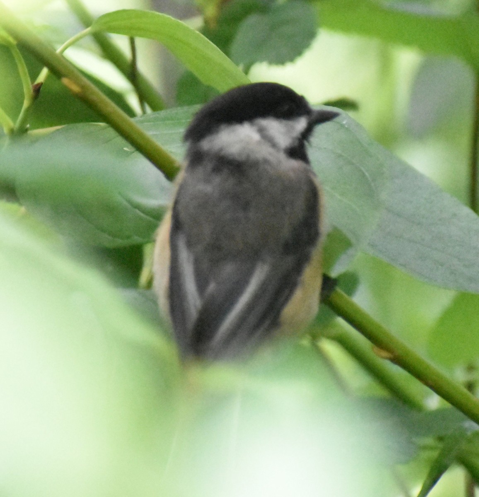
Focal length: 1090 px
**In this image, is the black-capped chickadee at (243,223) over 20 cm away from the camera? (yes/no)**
Yes.

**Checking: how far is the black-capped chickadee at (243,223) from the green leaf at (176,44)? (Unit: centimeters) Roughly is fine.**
About 7 cm.

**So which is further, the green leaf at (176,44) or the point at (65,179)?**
The green leaf at (176,44).

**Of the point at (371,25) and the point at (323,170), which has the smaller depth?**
The point at (323,170).

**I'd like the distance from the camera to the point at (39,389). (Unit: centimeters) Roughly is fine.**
About 17 cm.

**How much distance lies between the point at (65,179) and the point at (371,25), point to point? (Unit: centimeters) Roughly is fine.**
About 21 cm.

